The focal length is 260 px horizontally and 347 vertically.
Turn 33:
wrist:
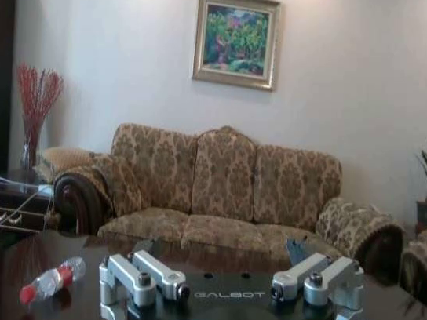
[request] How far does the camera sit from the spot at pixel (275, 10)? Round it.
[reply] Approximately 9 feet
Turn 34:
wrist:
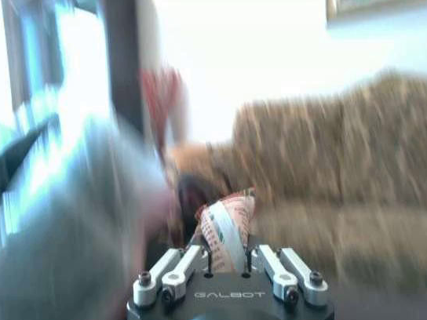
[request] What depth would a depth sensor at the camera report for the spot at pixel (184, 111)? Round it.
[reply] Approximately 5 feet
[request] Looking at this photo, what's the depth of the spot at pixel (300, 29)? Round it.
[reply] Approximately 4 feet
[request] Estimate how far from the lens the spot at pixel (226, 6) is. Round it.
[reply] Approximately 4 feet
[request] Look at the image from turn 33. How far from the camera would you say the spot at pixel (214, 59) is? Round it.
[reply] Approximately 9 feet
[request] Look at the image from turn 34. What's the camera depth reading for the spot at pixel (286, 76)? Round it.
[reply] Approximately 4 feet
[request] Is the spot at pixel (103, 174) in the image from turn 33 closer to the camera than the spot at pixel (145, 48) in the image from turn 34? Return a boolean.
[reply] False
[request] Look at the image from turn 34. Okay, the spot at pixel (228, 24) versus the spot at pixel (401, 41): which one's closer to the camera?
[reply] The spot at pixel (401, 41)
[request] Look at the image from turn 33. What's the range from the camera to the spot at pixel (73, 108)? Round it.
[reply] Approximately 9 feet
